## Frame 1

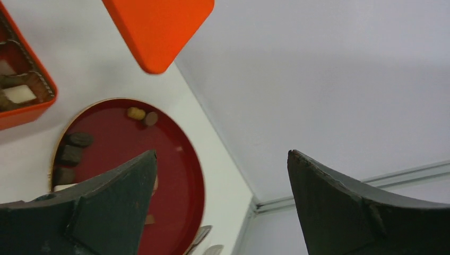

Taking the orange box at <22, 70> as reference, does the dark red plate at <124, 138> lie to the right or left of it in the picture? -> right
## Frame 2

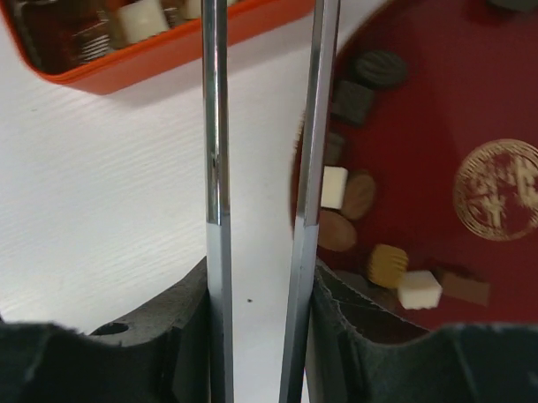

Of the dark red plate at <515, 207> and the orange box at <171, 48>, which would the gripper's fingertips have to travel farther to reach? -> the dark red plate
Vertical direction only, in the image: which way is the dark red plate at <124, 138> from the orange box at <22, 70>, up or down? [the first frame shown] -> down
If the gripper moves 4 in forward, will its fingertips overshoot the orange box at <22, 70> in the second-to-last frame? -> no
